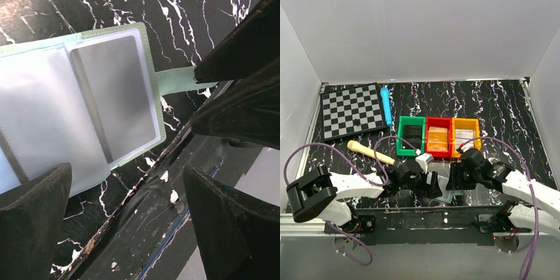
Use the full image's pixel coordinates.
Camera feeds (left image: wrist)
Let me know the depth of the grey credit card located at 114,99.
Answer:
17 centimeters
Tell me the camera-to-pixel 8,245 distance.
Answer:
7 centimeters
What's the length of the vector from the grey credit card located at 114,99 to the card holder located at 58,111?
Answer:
4 centimeters
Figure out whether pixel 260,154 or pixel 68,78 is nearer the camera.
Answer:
pixel 68,78
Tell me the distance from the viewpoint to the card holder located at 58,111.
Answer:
14 centimeters
